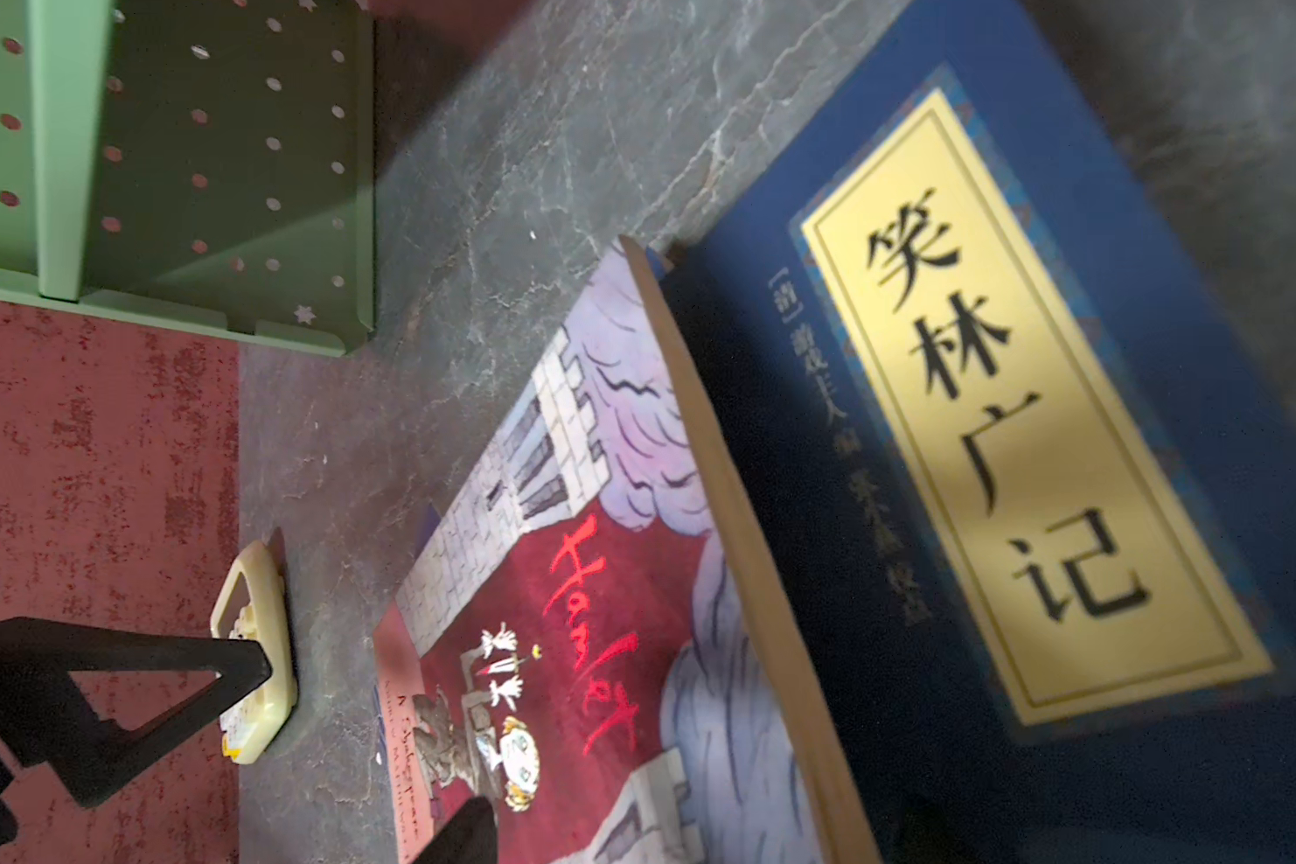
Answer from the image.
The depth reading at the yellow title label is 8 centimetres.
